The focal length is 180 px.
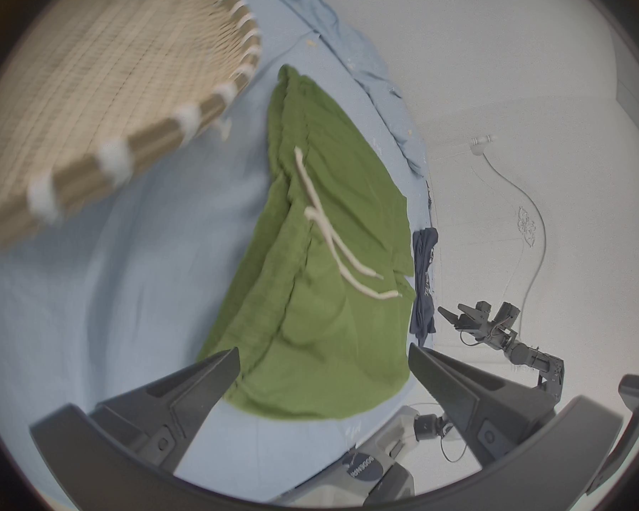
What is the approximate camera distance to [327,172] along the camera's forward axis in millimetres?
182

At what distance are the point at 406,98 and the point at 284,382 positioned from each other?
191.2cm

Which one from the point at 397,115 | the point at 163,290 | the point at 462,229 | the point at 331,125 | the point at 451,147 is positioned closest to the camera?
the point at 163,290

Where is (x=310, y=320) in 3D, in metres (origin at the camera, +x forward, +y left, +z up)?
(0.136, 0.007, -0.049)

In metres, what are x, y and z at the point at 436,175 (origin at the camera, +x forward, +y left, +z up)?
(1.068, -0.792, 0.551)

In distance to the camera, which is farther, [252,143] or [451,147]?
[451,147]

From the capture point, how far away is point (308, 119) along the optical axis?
0.180m

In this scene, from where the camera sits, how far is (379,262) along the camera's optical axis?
0.890 ft

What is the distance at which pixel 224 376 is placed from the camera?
0.236 feet

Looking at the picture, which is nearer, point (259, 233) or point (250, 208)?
point (259, 233)

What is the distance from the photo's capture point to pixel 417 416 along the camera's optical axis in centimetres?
41.1

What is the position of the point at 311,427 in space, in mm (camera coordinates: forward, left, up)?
(171, 11, -206)

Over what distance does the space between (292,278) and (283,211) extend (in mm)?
50

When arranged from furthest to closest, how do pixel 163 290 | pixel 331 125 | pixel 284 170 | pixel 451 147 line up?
pixel 451 147 > pixel 331 125 > pixel 284 170 > pixel 163 290

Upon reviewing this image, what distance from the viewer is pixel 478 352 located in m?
0.639

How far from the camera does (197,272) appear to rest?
4.57 inches

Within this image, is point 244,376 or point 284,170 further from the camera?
point 284,170

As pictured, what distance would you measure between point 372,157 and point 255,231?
33.5 cm

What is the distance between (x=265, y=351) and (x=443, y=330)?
1.007m

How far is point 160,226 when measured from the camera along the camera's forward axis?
0.320 feet

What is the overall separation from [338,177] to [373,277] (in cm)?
15.2

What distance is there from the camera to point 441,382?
58mm

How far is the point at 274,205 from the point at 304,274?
0.184ft
